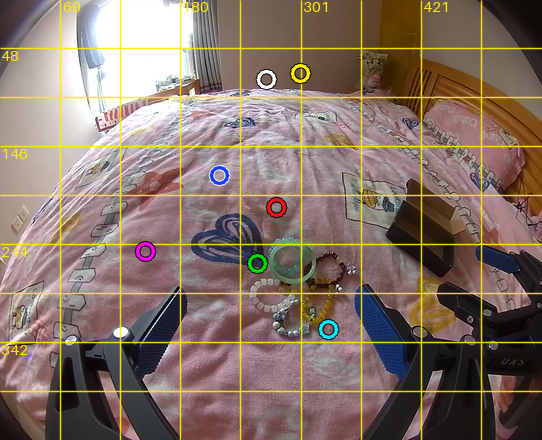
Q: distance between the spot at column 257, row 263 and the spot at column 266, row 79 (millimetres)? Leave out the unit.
1891
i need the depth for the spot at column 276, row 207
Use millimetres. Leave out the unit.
403
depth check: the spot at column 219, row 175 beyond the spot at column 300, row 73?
No
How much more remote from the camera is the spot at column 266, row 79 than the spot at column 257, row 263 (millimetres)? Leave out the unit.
1197
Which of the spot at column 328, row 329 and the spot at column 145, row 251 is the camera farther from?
spot at column 145, row 251
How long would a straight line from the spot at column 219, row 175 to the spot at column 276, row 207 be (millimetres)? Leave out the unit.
177
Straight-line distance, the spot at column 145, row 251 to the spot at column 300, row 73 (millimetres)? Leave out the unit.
1936
